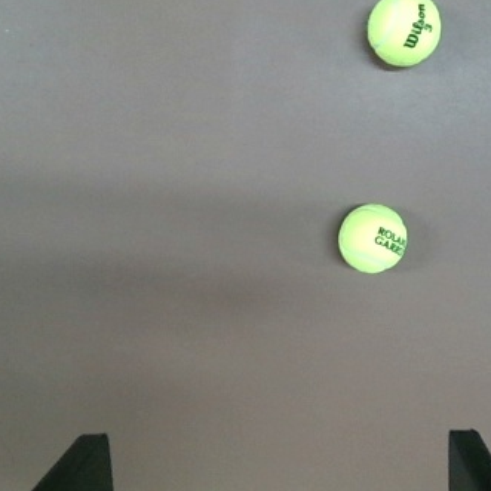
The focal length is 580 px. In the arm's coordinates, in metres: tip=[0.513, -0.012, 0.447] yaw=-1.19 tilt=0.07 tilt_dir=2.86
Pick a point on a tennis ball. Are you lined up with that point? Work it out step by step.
Tennis ball: pixel (405, 18)
Where the gripper would land: (321, 216)
Offset right in the image ≈ 0.079 m
Offset up in the image ≈ 0.188 m
Image right, in the arm's axes = (cos(yaw), sin(yaw)) = (cos(-1.19), sin(-1.19)) = (0.372, -0.928)
Image up, in the arm's axes = (-sin(yaw), cos(yaw)) = (0.928, 0.372)
Move = offset right · image right + offset up · image up = 0.079 · (0.372, -0.928) + 0.188 · (0.928, 0.372) = (0.204, -0.003) m
New position = tip + move = (0.513, -0.012) + (0.204, -0.003) = (0.717, -0.015) m
Distance to move = √(0.204² + (-0.003)²) = 0.204 m
Lined up (within 0.02 m)? 0.204 ≥ 0.02, so no
